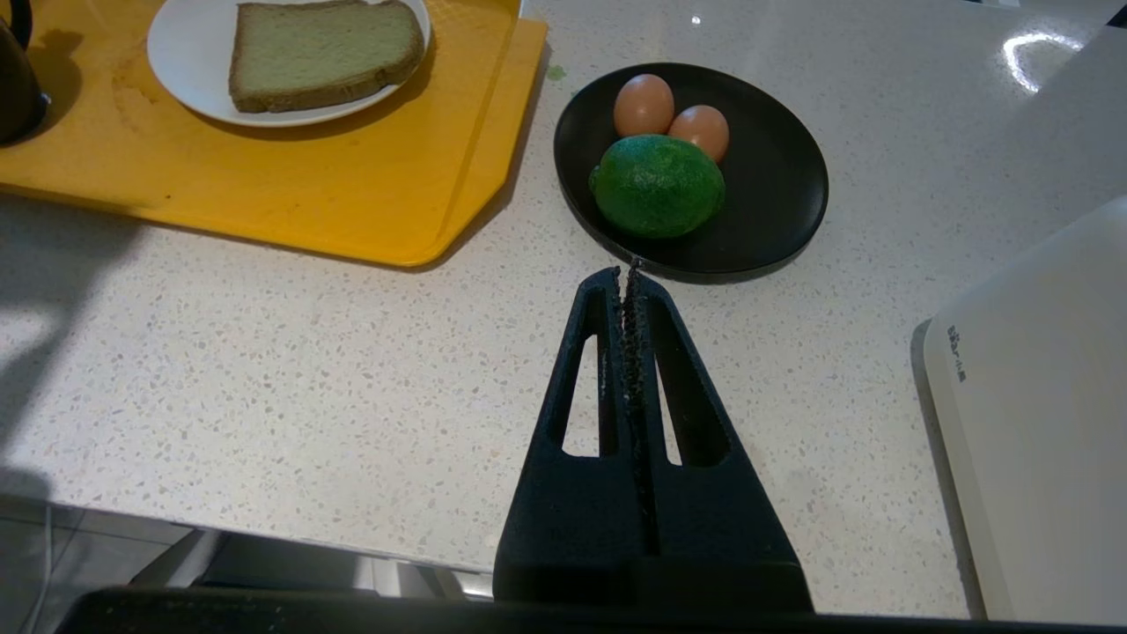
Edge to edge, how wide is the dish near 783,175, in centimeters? roughly 20.0cm
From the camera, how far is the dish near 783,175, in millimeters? roughly 423mm
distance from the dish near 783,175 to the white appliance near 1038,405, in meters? roughly 0.224m
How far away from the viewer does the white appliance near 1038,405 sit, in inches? roughly 10.6in
